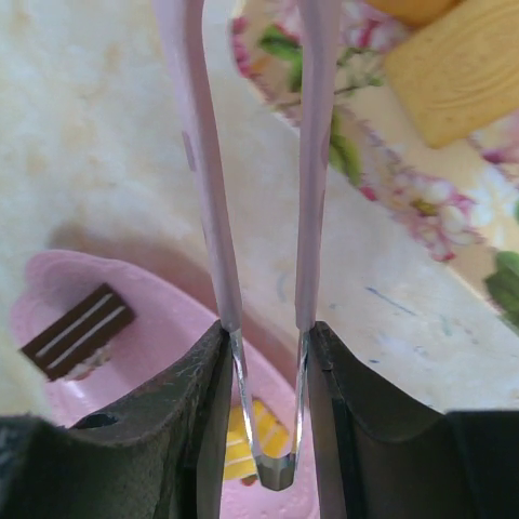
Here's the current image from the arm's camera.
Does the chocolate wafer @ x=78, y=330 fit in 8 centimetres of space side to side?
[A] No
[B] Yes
[B]
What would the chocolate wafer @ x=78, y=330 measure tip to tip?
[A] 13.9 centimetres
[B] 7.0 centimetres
[B]
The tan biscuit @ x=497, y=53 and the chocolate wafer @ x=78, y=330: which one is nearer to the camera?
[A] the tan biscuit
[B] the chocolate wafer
[A]
